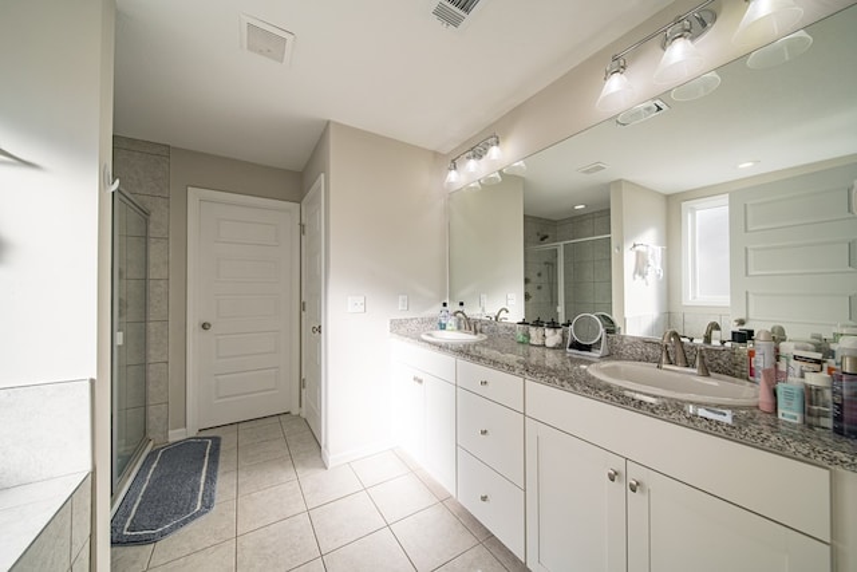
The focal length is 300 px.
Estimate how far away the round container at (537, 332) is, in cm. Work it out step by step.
Edges: (537, 318), (537, 346)
Physical size ≈ 16.6 cm
Size in the image = 346 - 318 = 28 px
Depth = focal length · physical size / size in the image = 300 · 16.6 / 28 = 177.9 cm
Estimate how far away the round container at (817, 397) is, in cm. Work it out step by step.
Edges: (817, 372), (819, 428)
Physical size ≈ 13.6 cm
Size in the image = √((819 - 817)² + (428 - 372)²) = 56 px
Depth = focal length · physical size / size in the image = 300 · 13.6 / 56 = 72.9 cm
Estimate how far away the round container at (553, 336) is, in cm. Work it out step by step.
Edges: (553, 320), (553, 348)
Physical size ≈ 16.4 cm
Size in the image = 348 - 320 = 28 px
Depth = focal length · physical size / size in the image = 300 · 16.4 / 28 = 175.7 cm
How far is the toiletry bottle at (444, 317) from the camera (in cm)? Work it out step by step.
Edges: (446, 301), (442, 330)
Physical size ≈ 23.4 cm
Size in the image = √((446 - 442)² + (330 - 301)²) = 29 px
Depth = focal length · physical size / size in the image = 300 · 23.4 / 29 = 242.1 cm
